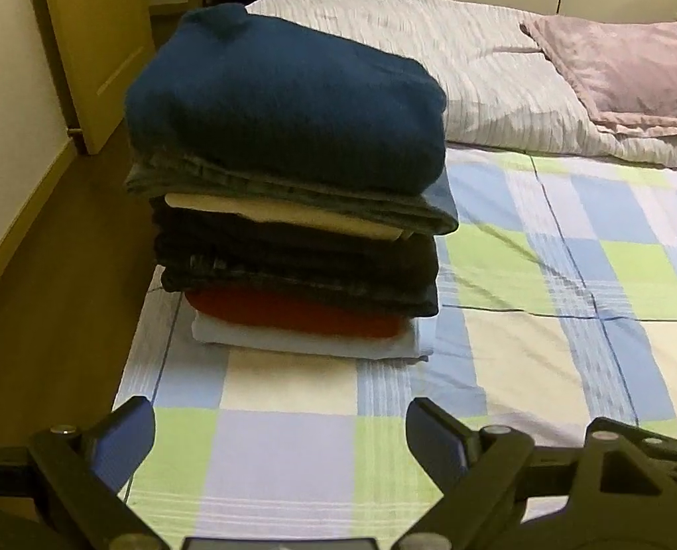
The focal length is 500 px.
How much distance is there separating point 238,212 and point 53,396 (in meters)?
0.922

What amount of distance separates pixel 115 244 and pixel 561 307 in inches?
50.24

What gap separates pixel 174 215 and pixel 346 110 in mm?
197

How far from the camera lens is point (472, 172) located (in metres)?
0.841

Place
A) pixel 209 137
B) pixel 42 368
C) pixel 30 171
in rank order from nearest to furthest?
pixel 209 137 < pixel 42 368 < pixel 30 171

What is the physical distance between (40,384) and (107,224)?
61.0 centimetres

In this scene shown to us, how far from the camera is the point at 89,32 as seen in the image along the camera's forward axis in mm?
1538

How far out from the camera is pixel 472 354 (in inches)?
22.06

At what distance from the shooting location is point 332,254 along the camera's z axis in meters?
0.485

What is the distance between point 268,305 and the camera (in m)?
0.526

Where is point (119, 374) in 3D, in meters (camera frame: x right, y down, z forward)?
(-0.539, 0.248, 1.100)

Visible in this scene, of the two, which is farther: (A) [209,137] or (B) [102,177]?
(B) [102,177]

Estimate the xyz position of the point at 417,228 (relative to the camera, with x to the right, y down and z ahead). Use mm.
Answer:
(75, -44, 458)

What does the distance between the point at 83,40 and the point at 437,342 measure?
5.661 feet

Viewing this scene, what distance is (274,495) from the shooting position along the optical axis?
1.343 ft

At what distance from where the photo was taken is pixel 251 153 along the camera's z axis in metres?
0.393

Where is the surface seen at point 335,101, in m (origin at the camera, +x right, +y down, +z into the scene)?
(-0.001, -0.146, 0.390)

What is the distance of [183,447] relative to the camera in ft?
1.430

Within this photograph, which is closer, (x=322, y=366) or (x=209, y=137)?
(x=209, y=137)

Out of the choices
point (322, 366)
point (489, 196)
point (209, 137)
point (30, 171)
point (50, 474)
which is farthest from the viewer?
point (30, 171)

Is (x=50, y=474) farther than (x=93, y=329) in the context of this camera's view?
No

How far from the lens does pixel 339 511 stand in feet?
1.328

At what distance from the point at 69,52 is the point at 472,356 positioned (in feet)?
5.532
